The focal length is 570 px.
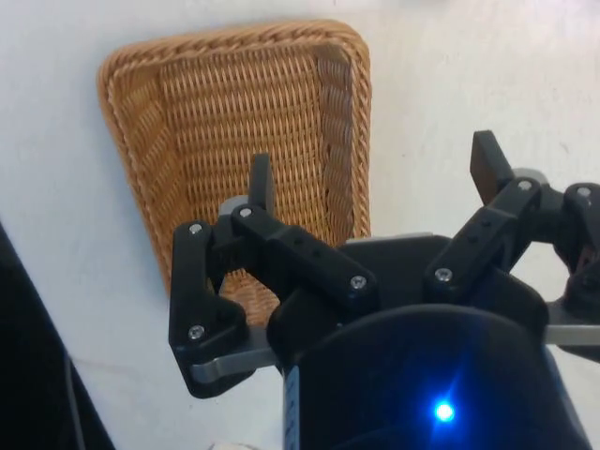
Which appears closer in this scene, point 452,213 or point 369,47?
point 369,47

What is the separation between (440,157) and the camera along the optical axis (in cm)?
52.5

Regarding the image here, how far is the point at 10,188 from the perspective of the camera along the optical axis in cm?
52.5

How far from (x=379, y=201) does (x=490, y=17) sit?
0.610ft

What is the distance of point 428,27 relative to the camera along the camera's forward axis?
45.2cm

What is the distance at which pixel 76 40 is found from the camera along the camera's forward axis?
1.461ft

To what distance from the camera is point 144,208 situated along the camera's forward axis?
1.521 ft

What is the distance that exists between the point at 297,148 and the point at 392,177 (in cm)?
10.0

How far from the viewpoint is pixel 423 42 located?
0.46m

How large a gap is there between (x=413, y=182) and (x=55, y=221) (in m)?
0.34

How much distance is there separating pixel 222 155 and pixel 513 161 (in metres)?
0.27

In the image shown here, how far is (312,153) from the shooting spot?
502mm

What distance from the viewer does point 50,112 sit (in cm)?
48.1

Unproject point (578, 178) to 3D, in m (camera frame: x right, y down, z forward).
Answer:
(0.264, -0.054, 0.547)

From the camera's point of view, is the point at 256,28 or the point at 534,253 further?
the point at 534,253

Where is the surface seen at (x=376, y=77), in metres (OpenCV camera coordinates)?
(0.062, -0.131, 0.475)

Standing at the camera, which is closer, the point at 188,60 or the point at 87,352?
the point at 188,60
